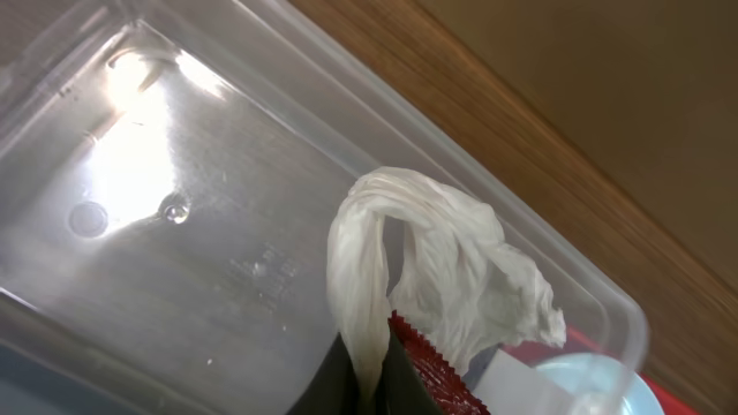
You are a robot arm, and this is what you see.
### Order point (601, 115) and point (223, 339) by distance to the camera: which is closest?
Of point (601, 115) and point (223, 339), the one in front from the camera's view is point (223, 339).

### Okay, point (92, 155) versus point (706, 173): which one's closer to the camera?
The nearer to the camera, of point (92, 155) and point (706, 173), is point (92, 155).

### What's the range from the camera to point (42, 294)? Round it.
Point (42, 294) sits 8 in from the camera.

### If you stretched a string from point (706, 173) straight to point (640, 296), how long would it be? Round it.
From point (706, 173) to point (640, 296) it is 5 in.

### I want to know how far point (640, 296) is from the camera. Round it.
From the viewpoint of this photo, point (640, 296) is 12 in away.

